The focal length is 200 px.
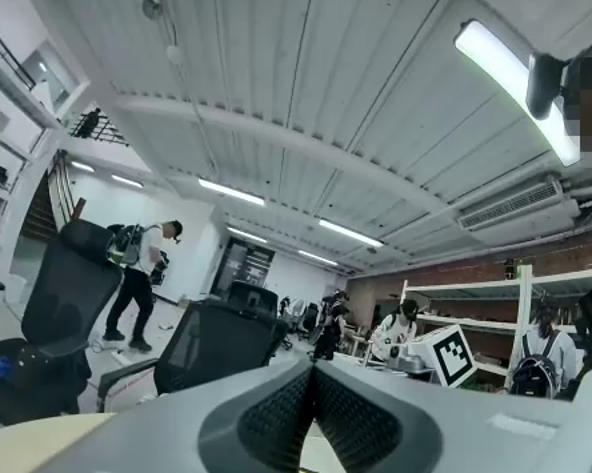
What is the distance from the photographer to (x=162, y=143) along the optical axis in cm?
319.6

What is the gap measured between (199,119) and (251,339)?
2499 mm

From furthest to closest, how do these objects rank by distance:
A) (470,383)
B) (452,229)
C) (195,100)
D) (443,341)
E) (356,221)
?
(356,221), (452,229), (195,100), (470,383), (443,341)

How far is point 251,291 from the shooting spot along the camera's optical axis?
3.513 ft

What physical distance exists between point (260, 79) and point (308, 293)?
4.642 meters

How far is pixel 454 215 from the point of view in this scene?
2.248 meters

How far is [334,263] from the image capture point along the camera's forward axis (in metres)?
5.150

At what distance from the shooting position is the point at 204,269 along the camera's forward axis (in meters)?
4.759

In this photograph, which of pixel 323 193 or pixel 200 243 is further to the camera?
pixel 200 243

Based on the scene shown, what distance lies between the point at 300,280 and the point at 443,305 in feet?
11.203

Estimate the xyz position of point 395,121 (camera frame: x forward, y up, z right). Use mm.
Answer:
(1641, 1087, 897)

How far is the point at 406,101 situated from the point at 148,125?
3656 mm

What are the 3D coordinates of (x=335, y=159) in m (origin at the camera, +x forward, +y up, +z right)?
(2.209, 0.883, 0.435)

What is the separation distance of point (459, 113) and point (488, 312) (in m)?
2.397

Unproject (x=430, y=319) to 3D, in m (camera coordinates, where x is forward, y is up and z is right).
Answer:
(2.187, -1.062, 1.770)

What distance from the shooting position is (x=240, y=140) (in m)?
2.683

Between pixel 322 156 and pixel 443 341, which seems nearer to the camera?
pixel 443 341

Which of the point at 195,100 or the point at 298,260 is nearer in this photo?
the point at 195,100

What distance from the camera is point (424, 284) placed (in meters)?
3.329

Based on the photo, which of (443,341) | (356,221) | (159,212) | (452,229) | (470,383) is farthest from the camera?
(159,212)

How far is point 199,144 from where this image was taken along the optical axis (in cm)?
300.2

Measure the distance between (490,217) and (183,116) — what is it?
381.3 centimetres

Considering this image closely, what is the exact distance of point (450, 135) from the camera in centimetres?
147.2
